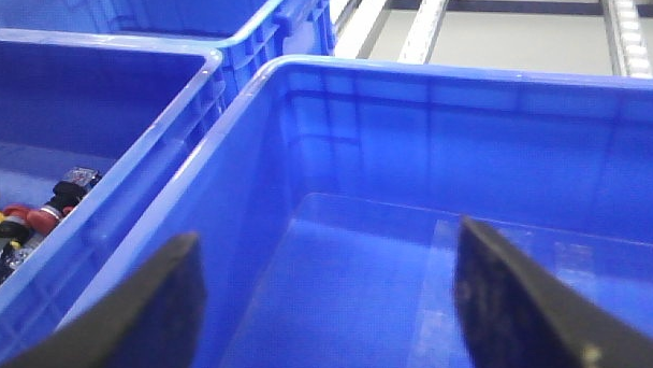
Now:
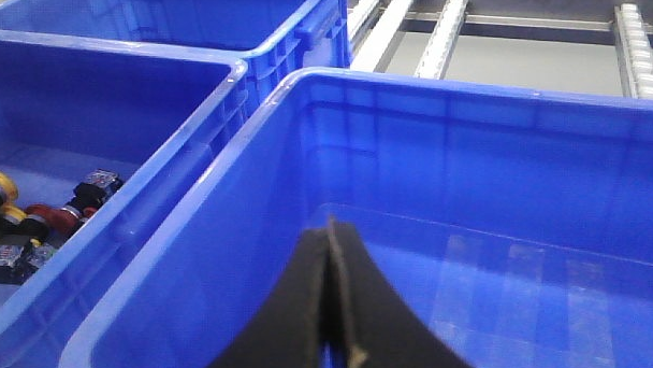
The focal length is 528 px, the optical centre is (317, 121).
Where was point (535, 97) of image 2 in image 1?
[518, 79]
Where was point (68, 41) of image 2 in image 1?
[37, 36]
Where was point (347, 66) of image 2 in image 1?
[330, 49]
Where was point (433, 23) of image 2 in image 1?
[419, 0]
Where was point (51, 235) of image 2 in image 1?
[30, 236]
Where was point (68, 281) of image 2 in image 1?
[39, 290]
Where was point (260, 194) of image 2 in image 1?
[239, 189]
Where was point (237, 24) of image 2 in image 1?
[218, 9]
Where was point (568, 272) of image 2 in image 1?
[557, 255]
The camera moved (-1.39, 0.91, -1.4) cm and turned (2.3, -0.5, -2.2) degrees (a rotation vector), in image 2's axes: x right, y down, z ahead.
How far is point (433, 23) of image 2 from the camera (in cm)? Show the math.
Match in image 1: (419, 0)
Lens distortion: small
Without the rotation = (419, 0) rotated by (-2.3, 0.5, 2.2) degrees = (427, 26)
Parallax in x = 427 − 433 = -6 px, too small to triangulate
Depth ≈ 109.7 cm
